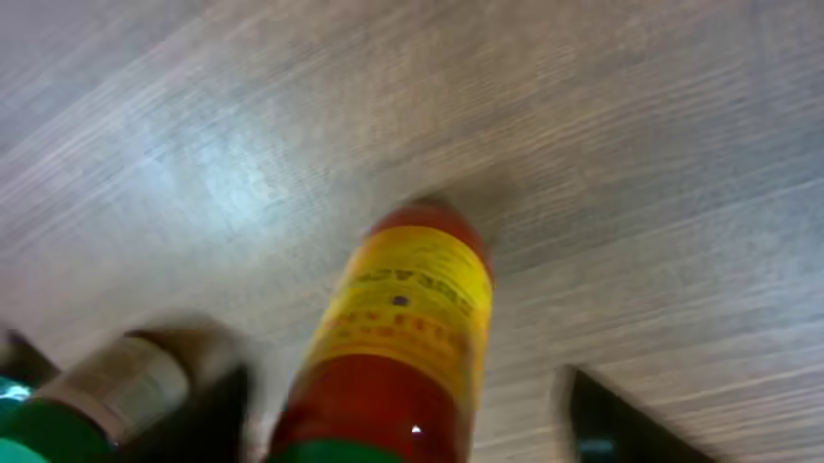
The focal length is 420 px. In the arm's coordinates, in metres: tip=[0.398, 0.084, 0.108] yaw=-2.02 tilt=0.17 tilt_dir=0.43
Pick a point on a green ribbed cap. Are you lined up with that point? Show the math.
Green ribbed cap: at (44, 425)
Spot straight below the gripper: (417, 338)
Offset right in the picture ~ -0.178 m
Offset up in the picture ~ -0.086 m
Picture right, in the arm's axes = (cos(yaw), sin(yaw)) = (cos(-2.02), sin(-2.02)) = (-0.434, -0.901)
Picture up, in the arm's axes = (-sin(yaw), cos(yaw)) = (0.901, -0.434)
Move = offset right * picture right + offset up * picture up = -0.178 * (-0.434, -0.901) + (-0.086) * (0.901, -0.434) = (0.000, 0.198) m
New position = tip + move = (0.398, 0.084) + (0.000, 0.198) = (0.398, 0.282) m
Length of the move = sqrt(0.000**2 + 0.198**2) = 0.198 m
Lined up (within 0.02 m)? 0.198 >= 0.02, so no
